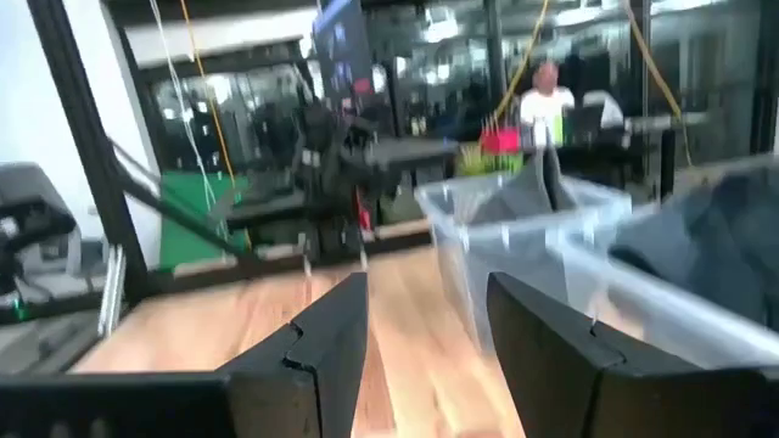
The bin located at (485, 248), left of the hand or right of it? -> Right for the bin located at (485, 248).
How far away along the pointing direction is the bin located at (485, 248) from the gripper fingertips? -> It's 0.247 metres.
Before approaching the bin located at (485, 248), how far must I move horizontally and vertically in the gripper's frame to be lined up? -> Move 0.074 metres right and 0.102 metres down.
